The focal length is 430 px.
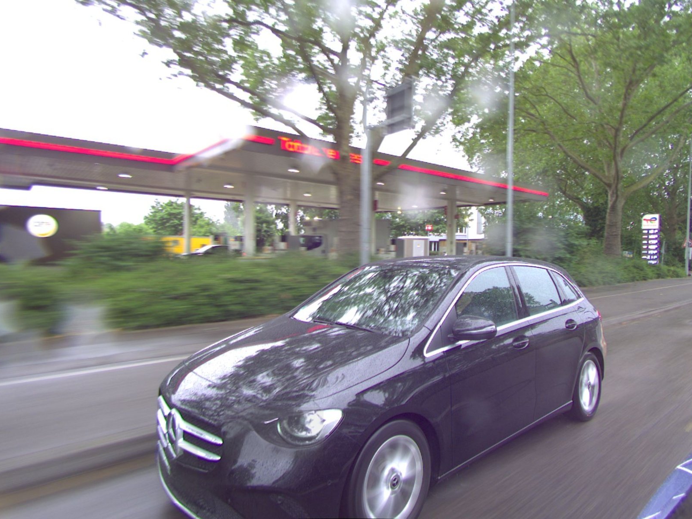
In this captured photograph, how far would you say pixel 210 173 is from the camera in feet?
70.5

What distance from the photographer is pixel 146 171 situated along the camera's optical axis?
2117 centimetres

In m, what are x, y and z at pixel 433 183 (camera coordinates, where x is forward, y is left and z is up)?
(24.00, -4.90, 4.12)

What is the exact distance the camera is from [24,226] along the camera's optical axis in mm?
25217

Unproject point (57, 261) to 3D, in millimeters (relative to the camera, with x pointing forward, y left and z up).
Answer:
(8842, 5932, -48)

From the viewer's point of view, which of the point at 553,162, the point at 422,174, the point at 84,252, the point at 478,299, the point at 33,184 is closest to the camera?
the point at 478,299

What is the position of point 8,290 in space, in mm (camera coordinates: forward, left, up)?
(6204, 4865, -434)

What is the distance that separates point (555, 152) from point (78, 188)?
36.6 metres

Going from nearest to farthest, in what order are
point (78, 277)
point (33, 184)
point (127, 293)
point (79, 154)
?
point (127, 293)
point (78, 277)
point (79, 154)
point (33, 184)

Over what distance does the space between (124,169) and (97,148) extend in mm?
2563

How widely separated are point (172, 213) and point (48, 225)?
1084 inches

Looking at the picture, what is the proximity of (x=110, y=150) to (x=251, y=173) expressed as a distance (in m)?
5.98

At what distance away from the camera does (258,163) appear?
18837 millimetres

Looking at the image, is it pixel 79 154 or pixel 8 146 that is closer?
pixel 8 146

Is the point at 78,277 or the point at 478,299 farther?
the point at 78,277

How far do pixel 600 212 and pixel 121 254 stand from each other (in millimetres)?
47072

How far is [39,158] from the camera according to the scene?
1802cm

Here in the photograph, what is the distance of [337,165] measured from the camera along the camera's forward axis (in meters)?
15.3

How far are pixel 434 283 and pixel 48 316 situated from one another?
588 centimetres

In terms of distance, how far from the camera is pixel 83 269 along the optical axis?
9103mm

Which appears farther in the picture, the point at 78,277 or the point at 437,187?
the point at 437,187

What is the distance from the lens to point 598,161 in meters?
32.0

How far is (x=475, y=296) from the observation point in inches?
148
